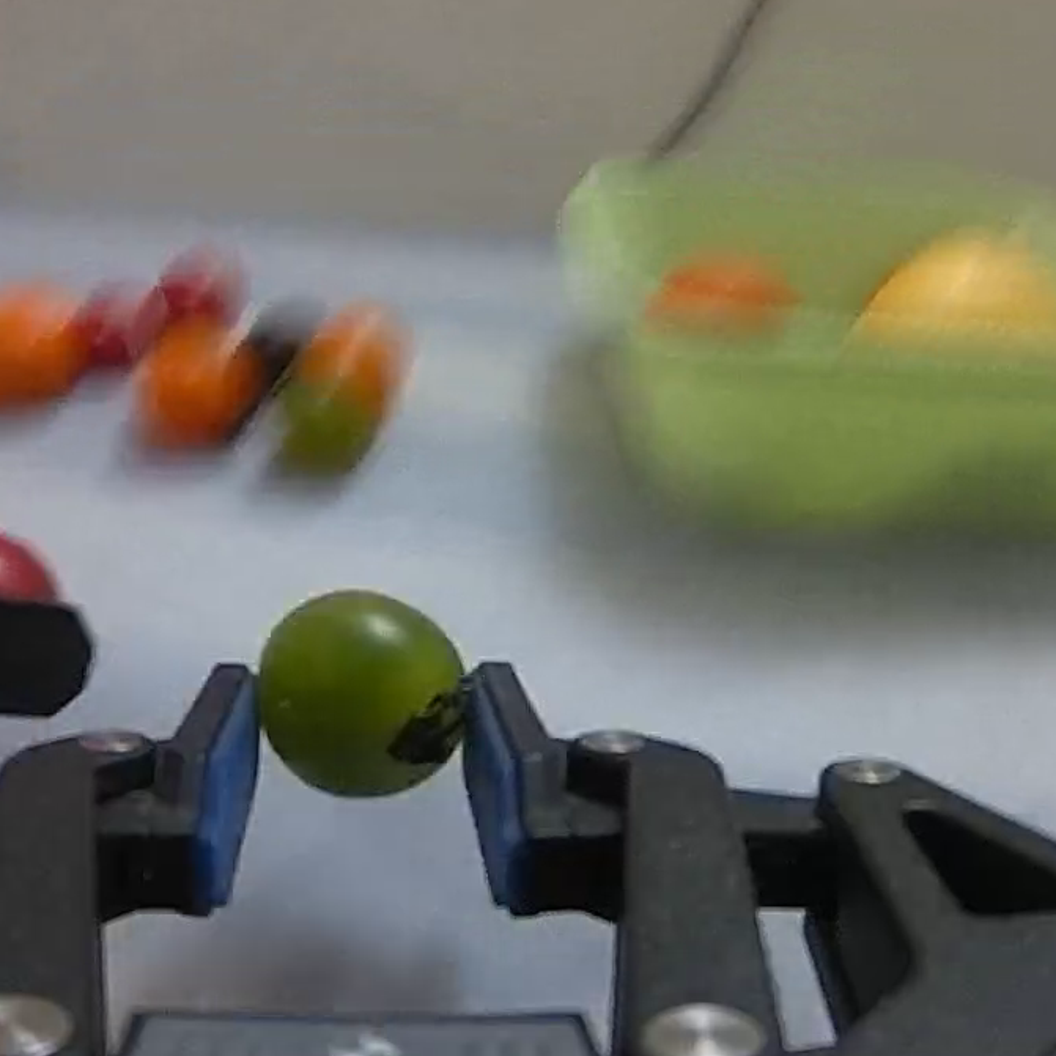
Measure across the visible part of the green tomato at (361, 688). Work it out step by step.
Actual span: about 2.5 cm
Endpoints: (361, 590), (361, 798)
Span in the image = 798 - 590 = 208 px
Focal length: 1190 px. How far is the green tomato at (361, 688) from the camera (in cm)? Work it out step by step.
Distance = focal length * actual span / span in the image = 1190 * 2.5 / 208 = 14.3 cm
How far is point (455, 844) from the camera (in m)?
0.18
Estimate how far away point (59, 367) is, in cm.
33.7
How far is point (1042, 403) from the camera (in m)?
0.22
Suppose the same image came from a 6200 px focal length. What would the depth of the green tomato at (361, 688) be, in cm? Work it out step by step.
Distance = focal length * actual span / span in the image = 6200 * 2.5 / 208 = 74.5 cm
